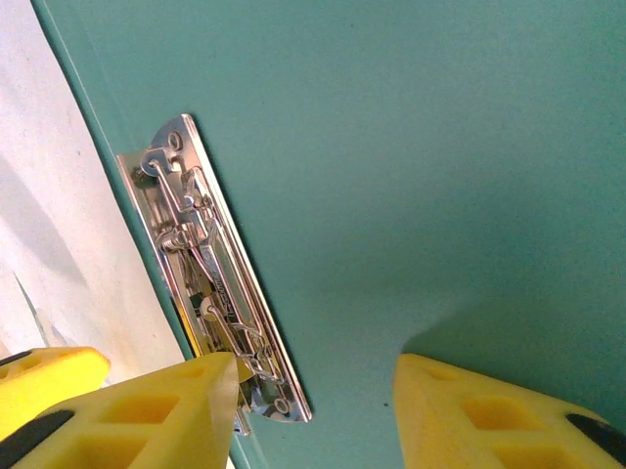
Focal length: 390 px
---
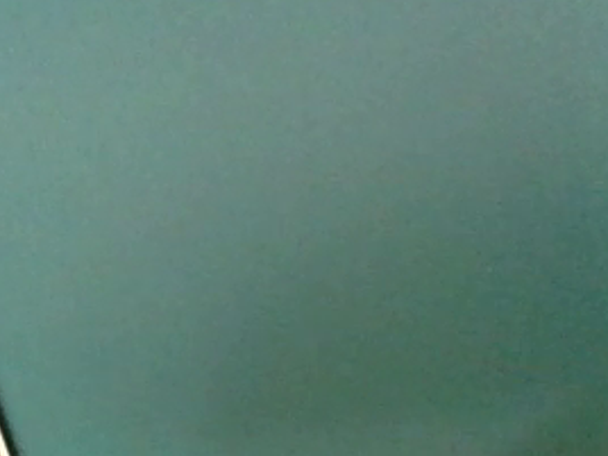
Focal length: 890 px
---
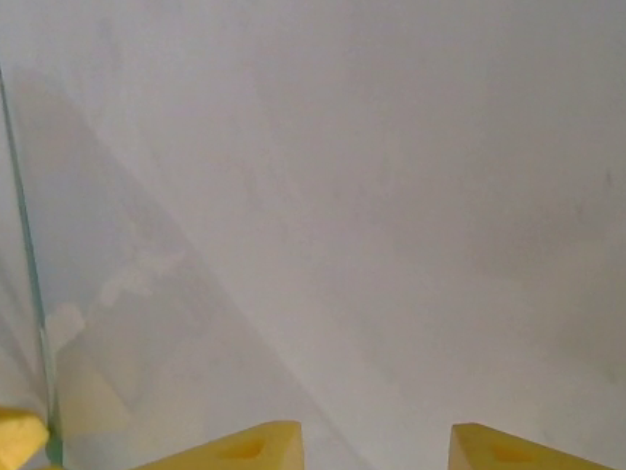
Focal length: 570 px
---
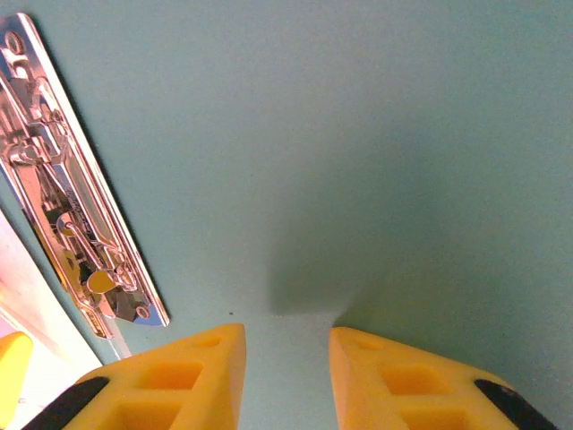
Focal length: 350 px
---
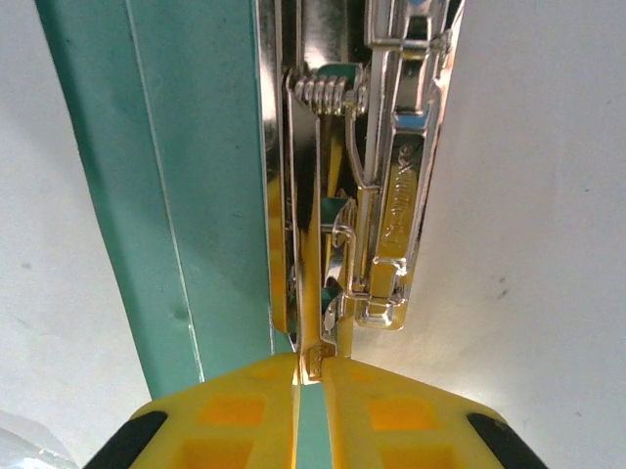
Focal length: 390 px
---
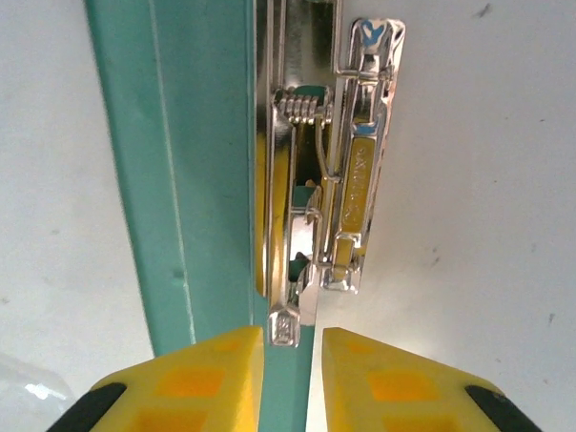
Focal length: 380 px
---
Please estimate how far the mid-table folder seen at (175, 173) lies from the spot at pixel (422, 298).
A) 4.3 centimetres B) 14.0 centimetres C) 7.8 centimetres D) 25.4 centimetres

C

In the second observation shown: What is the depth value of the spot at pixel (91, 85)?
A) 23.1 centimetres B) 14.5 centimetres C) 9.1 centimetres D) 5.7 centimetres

C

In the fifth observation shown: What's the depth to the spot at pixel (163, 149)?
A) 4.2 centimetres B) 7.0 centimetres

B

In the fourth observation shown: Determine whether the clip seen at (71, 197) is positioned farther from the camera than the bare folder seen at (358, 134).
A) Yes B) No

A

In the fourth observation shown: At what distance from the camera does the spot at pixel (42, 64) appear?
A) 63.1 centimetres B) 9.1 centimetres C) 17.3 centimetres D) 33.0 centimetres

B

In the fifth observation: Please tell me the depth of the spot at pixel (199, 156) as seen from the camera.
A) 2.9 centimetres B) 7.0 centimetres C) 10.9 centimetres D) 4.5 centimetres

B

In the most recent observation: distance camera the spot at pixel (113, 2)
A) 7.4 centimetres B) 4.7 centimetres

A

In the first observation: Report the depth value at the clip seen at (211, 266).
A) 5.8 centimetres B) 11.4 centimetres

B

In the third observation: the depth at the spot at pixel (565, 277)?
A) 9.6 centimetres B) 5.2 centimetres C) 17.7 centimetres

A

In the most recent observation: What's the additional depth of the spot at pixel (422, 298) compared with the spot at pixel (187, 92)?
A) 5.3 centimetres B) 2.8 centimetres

B

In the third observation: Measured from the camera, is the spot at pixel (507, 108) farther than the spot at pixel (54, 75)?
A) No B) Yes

A

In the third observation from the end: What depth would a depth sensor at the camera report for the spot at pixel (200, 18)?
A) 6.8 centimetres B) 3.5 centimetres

A

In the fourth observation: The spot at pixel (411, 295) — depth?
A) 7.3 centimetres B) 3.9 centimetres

A

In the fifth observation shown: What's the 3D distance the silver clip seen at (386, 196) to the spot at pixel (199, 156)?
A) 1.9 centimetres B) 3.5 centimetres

B

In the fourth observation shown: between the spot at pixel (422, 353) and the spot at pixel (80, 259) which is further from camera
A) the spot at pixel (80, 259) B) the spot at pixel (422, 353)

A

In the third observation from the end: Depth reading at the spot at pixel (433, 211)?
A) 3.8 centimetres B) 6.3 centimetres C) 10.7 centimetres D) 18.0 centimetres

B

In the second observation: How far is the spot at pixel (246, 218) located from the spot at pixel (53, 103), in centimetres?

2.6 centimetres

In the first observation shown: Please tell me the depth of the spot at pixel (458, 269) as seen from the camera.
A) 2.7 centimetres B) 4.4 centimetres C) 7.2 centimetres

C

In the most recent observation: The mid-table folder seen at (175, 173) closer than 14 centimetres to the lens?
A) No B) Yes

B

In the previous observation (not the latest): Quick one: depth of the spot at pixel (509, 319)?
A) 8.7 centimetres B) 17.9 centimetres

A

